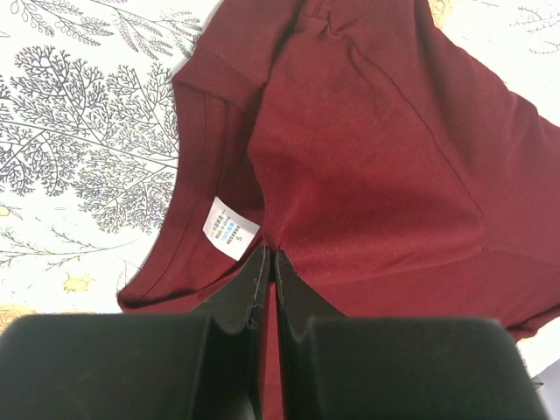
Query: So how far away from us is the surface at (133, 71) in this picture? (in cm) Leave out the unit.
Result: 16
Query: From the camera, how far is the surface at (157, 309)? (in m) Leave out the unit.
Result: 0.25
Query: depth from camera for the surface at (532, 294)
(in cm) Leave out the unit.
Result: 43
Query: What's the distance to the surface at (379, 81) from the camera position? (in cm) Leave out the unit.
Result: 20
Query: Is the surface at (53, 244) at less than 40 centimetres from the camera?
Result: Yes.
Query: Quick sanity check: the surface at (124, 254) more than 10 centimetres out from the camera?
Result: Yes.
